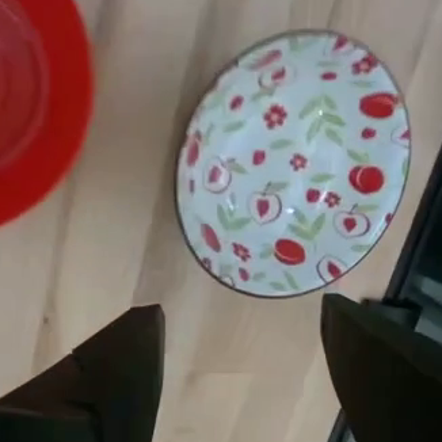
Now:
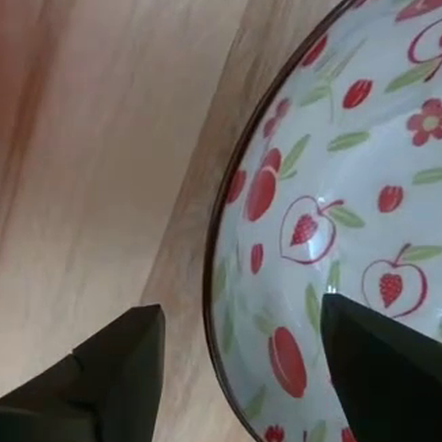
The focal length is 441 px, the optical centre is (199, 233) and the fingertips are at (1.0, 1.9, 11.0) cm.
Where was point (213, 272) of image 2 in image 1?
[177, 192]
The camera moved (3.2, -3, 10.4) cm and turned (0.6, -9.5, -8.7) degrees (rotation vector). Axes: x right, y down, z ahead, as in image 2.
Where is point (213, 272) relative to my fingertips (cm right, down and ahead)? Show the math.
Match in image 1: (177, 192)
Lens distortion: small
Without the rotation = (177, 192) rotated by (-0.6, 9.5, 8.7) degrees = (256, 199)
Parallax in y = 199 − 272 = -73 px
Pixels from centre = 199 − 233 = -34 px
Depth = (focal length × move down − pixels from centre × move ahead) / parallax = (441 × (-3) − (-34) × 10.4) / (-73) = (-1323 − (-353.6)) / (-73) = -969.4 / (-73) = 13.3 cm
Right of the camera = (x − centre x) × depth / focal length = (213 − 199) × 13.3 / 441 = 0.4 cm
Down from the camera = (y − centre y) × depth / focal length = (272 − 233) × 13.3 / 441 = 1.2 cm
Offset = (right, down, depth) − fingertips = (0.4, 1.2, 13.3) − (1.0, 1.9, 11.0) = (-0.6, -0.7, 2.3) cm
Would the fingertips close on that exact spot? no
